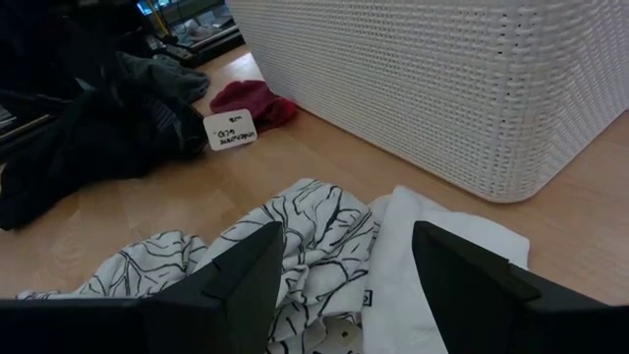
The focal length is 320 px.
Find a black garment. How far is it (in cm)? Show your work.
Position in the image: (114, 136)
Edges: (73, 102), (103, 178)
Size in pixels = √((103 - 73)² + (178 - 102)²) = 82 px
True size ≈ 8.9 cm
Distance from the camera = focal length · true size / size in pixels = 320 · 8.9 / 82 = 34.7 cm
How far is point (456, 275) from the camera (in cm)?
7.8
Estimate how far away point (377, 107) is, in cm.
24.4
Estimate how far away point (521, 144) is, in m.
0.160
